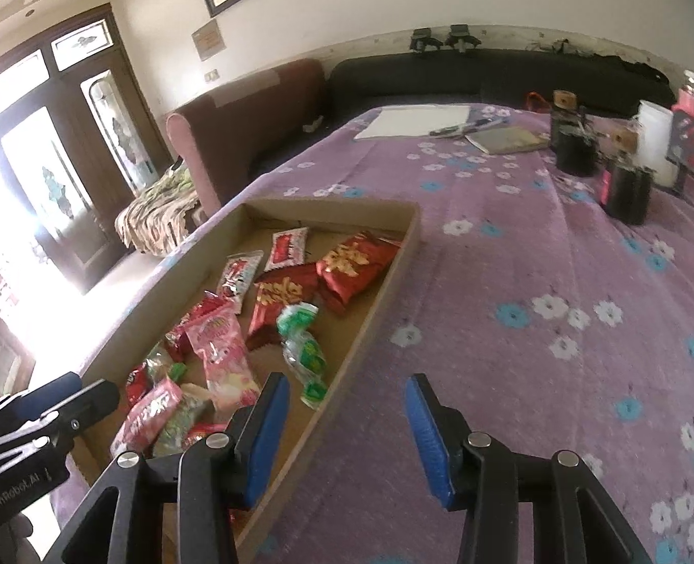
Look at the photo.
> From where the camera is, is the point at (277, 465) the more distant one compared to the purple flowered cloth at (567, 264)?
nope
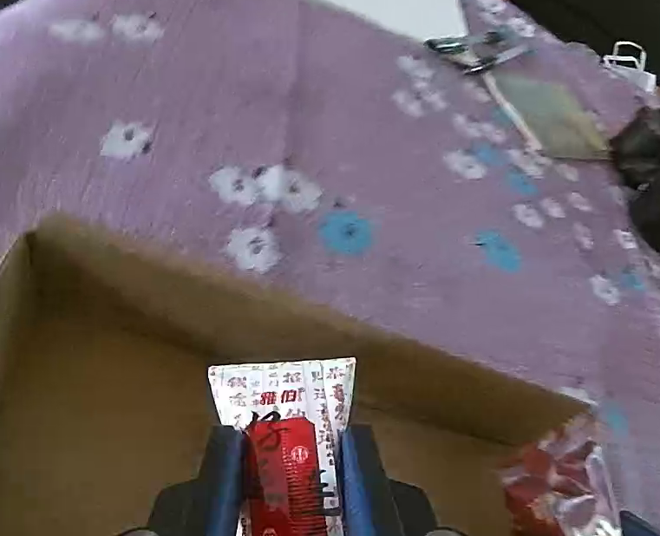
> From where the camera is, is the point at (32, 107) the more distant one compared to the white-and-red flat sachet at (290, 498)?
yep
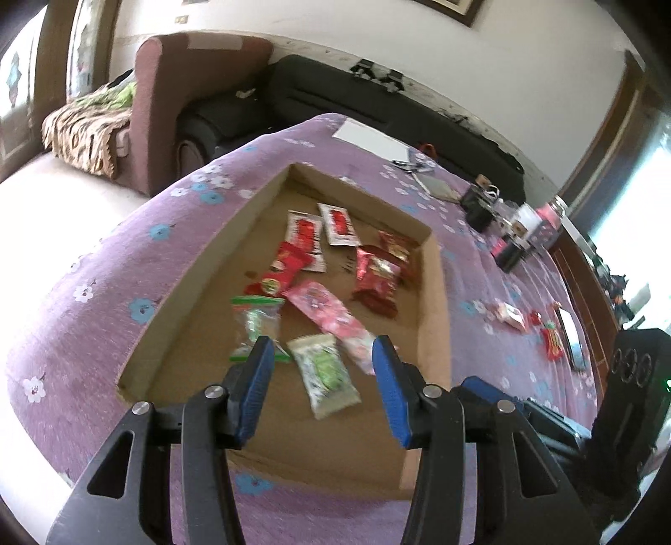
> From where the camera is, is the box at (436, 310) the more distant one compared to the green packet at (256, 327)?
yep
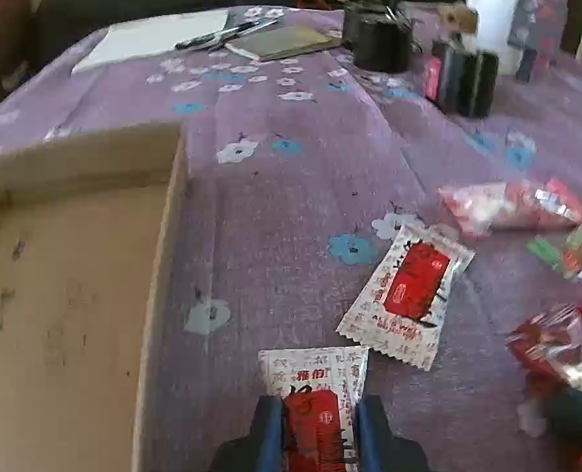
> From where the camera is, is the cardboard box at (13, 294) the more distant one compared to the red label at (319, 463)?
yep
